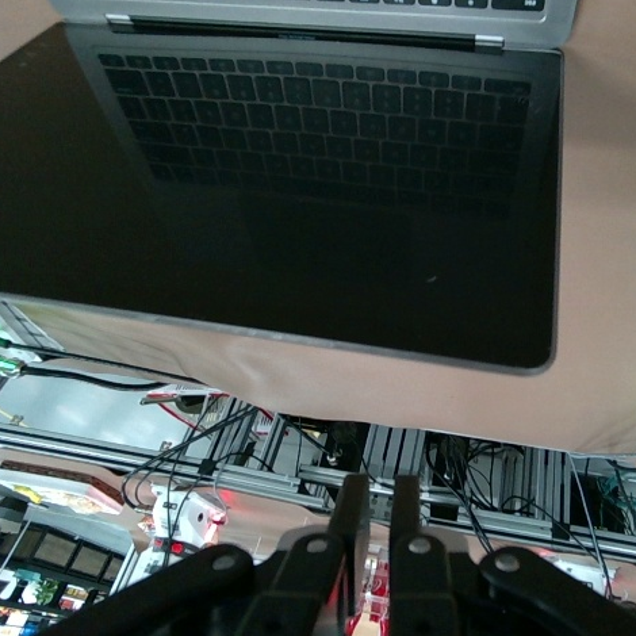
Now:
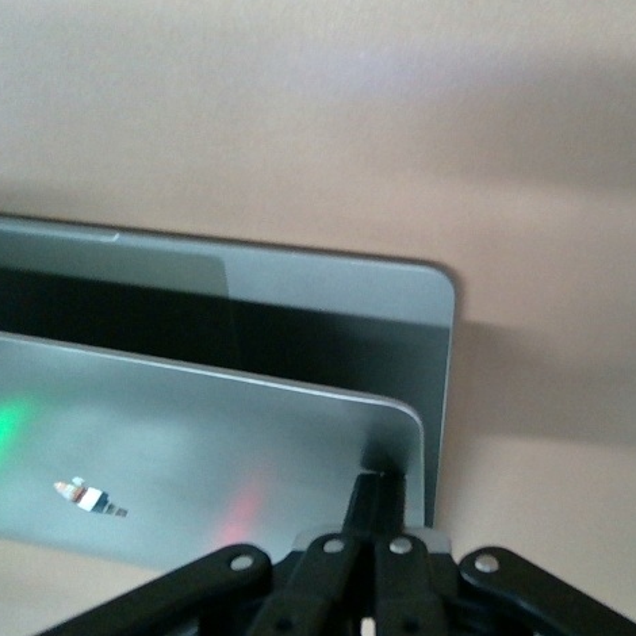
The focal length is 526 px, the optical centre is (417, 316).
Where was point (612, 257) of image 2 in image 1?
out of view
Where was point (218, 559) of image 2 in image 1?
on the gripper
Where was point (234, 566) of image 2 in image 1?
on the gripper
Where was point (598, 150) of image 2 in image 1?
out of view
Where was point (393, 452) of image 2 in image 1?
moved
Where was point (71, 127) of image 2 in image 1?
out of view
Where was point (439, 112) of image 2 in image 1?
out of view
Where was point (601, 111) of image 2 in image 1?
out of view
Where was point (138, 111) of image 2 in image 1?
out of view
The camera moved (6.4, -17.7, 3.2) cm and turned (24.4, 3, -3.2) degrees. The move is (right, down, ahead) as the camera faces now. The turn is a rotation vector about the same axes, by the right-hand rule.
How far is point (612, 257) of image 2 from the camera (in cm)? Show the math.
Same point in image 1: out of view, so can't triangulate
Estimated depth ≈ 17.3 cm
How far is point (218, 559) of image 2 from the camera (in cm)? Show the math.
Same point in image 1: it moves with the camera, so can't triangulate
Estimated depth ≈ 10.9 cm
